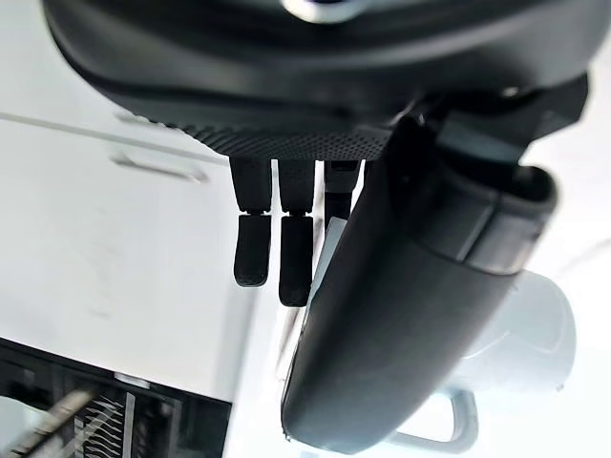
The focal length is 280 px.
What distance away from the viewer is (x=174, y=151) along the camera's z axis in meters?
0.432

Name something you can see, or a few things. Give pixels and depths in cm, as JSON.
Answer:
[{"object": "cup", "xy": [521, 347], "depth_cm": 13.1}]

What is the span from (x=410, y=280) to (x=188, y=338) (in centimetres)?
53.2

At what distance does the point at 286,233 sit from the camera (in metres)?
0.139

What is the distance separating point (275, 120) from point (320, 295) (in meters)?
0.038

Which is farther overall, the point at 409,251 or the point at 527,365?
the point at 527,365

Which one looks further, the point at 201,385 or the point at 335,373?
the point at 201,385

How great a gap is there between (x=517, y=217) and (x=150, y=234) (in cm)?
52.1

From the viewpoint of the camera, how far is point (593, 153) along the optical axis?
1.609 ft

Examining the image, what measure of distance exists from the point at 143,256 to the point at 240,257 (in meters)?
0.418

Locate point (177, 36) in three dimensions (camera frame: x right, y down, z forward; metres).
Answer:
(-0.019, -0.028, 0.039)

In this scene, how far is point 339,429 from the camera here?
0.070m

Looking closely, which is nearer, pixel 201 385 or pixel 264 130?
pixel 264 130

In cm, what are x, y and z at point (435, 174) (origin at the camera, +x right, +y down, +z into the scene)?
(1.8, -1.1, 4.4)

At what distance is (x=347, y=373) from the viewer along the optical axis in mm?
61

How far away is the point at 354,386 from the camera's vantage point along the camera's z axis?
6.3 centimetres

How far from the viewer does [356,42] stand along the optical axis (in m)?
0.038

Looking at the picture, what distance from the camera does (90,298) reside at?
0.510m
